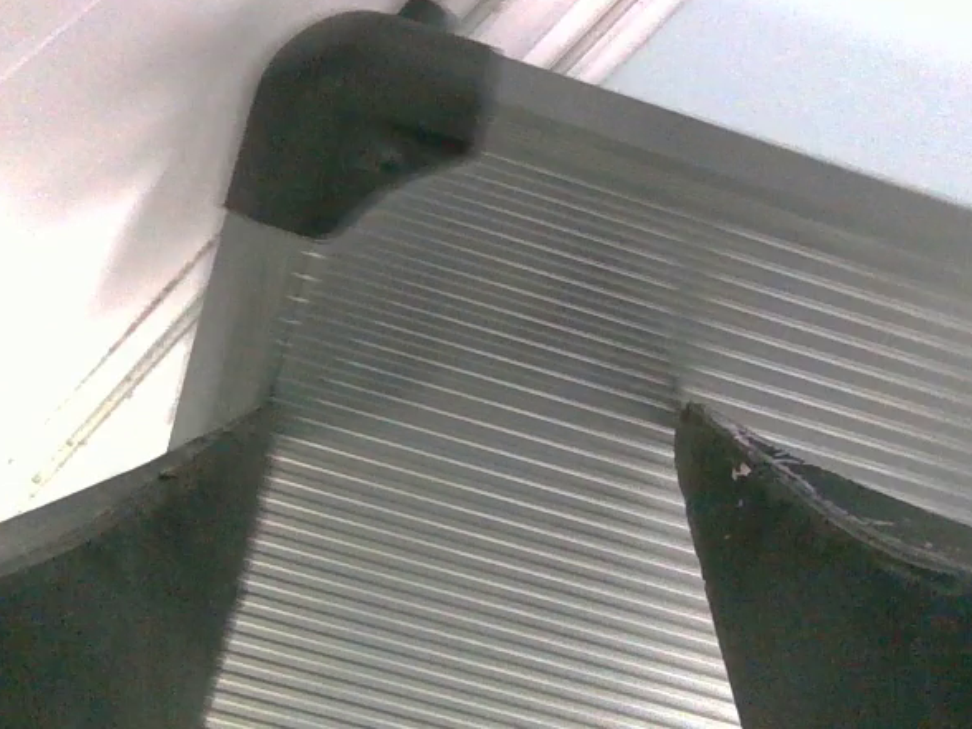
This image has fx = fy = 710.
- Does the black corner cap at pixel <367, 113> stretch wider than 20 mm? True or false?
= true
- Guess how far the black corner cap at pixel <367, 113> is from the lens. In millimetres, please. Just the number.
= 143
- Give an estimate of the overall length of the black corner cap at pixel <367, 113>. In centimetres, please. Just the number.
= 5.8
